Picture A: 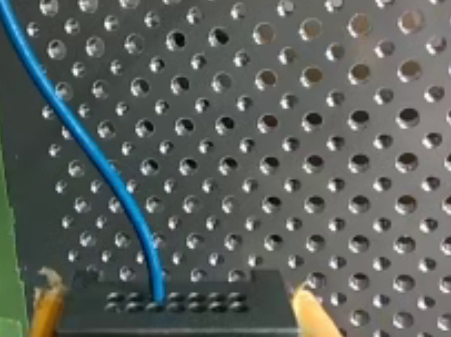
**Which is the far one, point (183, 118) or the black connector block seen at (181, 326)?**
Point (183, 118)

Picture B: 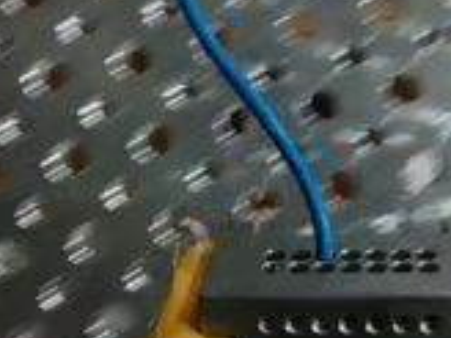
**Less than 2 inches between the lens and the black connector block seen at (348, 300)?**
No

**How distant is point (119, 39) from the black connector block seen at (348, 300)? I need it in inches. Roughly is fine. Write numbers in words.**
Four inches

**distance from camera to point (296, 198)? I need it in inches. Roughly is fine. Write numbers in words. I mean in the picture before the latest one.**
Thirteen inches

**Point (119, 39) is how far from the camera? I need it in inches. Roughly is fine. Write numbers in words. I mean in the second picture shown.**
Eight inches

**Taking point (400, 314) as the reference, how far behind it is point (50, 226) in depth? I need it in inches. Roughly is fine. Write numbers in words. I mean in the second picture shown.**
Four inches

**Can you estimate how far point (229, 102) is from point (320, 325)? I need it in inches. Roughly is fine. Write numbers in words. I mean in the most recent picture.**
Four inches

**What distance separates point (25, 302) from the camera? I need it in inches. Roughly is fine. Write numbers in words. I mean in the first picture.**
Fifteen inches

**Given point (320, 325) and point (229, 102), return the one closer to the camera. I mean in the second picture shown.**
Point (320, 325)

